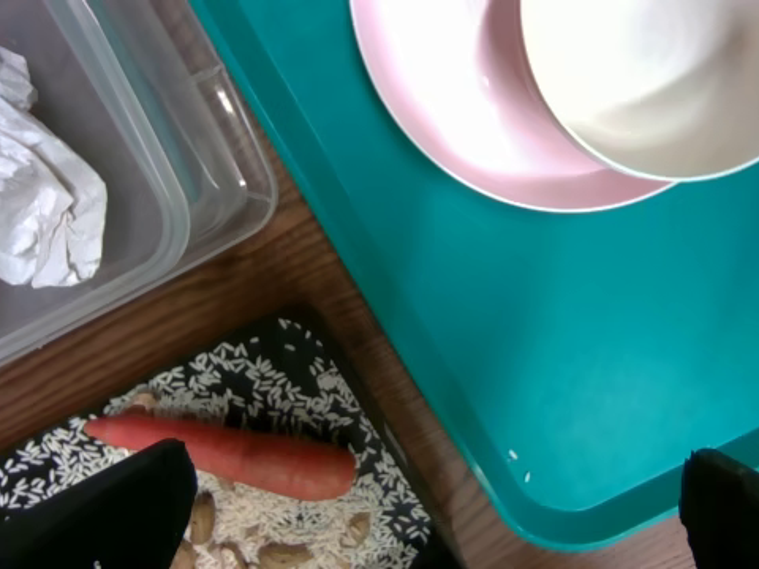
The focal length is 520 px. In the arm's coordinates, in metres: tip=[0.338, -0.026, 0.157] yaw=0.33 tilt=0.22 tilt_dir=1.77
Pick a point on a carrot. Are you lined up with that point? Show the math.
Carrot: pixel (302, 468)
Spot straight below the gripper: (428, 277)
Error right in the image ≈ -0.060 m
Error up in the image ≈ -0.087 m
Image right, in the arm's axes = (cos(yaw), sin(yaw)) = (cos(0.33), sin(0.33)) = (0.946, 0.324)
Image up, in the arm's axes = (-sin(yaw), cos(yaw)) = (-0.324, 0.946)
Move = error right · image right + error up · image up = -0.060 · (0.946, 0.324) + (-0.087) · (-0.324, 0.946) = (-0.029, -0.102) m
New position = tip + move = (0.338, -0.026) + (-0.029, -0.102) = (0.309, -0.128) m
Length of the move = √((-0.029)² + (-0.102)²) = 0.106 m
Lined up (within 0.02 m)? 0.106 ≥ 0.02, so no
